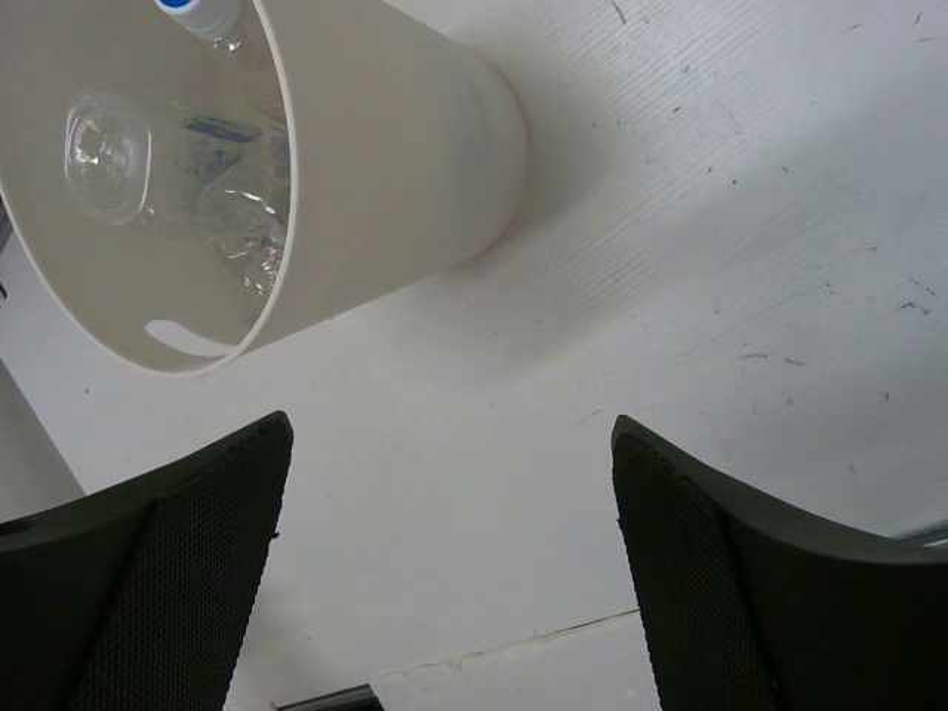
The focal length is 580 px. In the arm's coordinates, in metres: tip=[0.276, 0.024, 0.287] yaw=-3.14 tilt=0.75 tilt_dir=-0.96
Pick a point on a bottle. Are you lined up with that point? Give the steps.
Bottle: pixel (225, 22)
Going straight down, the gripper lands at: (663, 283)
Offset right in the image ≈ -0.177 m
Offset up in the image ≈ 0.133 m
Image right, in the arm's axes = (cos(yaw), sin(yaw)) = (cos(-3.14), sin(-3.14)) = (-1.000, -0.002)
Image up, in the arm's axes = (-sin(yaw), cos(yaw)) = (0.002, -1.000)
Move = offset right × image right + offset up × image up = -0.177 × (-1.000, -0.002) + 0.133 × (0.002, -1.000) = (0.177, -0.133) m
New position = tip + move = (0.276, 0.024) + (0.177, -0.133) = (0.453, -0.109) m
Distance to move = √(0.177² + (-0.133)²) = 0.221 m
Lined up (within 0.02 m)? 0.221 ≥ 0.02, so no
